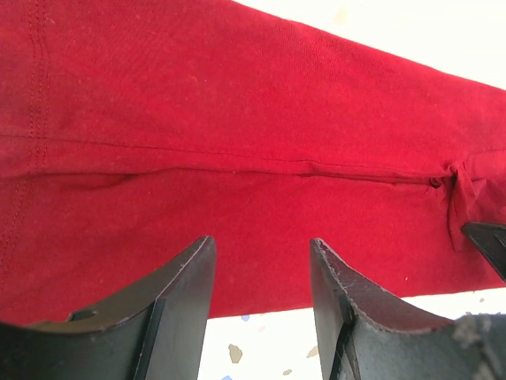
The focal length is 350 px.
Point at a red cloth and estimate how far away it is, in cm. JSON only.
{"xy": [166, 114], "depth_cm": 23.0}
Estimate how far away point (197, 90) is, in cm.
24.0
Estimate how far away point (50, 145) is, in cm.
19.3
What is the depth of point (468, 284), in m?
0.426
